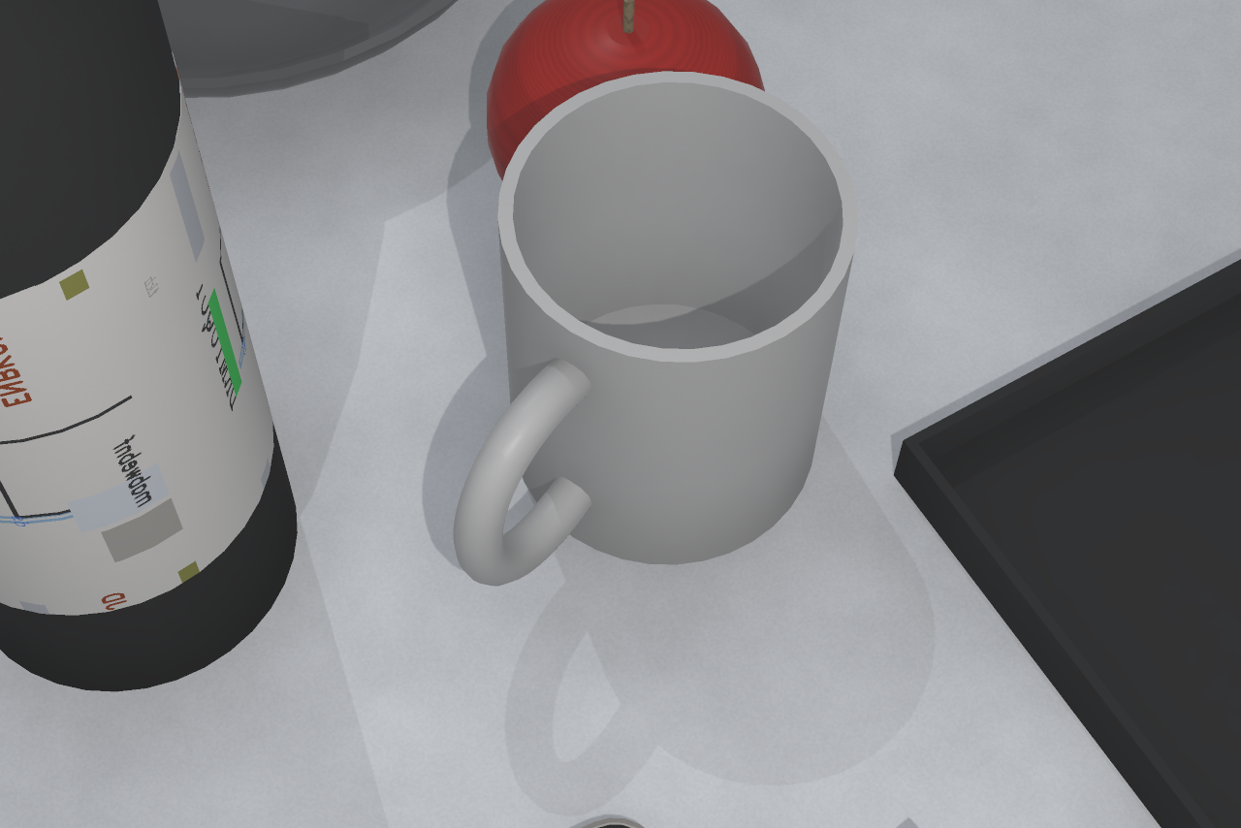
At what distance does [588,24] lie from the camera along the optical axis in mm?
450

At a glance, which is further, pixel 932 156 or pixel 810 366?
pixel 932 156

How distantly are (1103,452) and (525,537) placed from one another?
5.58 inches

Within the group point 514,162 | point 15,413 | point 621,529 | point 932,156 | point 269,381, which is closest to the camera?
point 15,413

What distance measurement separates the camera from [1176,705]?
0.43m

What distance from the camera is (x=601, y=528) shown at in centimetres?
44.0

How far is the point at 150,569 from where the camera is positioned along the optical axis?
39.0 cm

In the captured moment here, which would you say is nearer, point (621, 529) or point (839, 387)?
point (621, 529)

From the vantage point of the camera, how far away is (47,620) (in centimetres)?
40.0

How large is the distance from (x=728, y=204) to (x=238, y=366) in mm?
122

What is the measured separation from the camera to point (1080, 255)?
0.49 m

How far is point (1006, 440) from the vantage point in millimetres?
463

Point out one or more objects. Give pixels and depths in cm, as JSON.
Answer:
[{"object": "mug", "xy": [668, 265], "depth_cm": 46.6}]

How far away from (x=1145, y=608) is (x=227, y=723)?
20.6 centimetres

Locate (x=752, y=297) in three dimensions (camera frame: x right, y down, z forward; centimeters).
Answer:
(3.1, -2.8, 46.5)

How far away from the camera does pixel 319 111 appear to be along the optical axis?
515 mm

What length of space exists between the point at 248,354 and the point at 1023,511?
183 millimetres

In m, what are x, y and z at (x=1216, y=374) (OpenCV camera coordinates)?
(0.144, -0.009, 0.473)
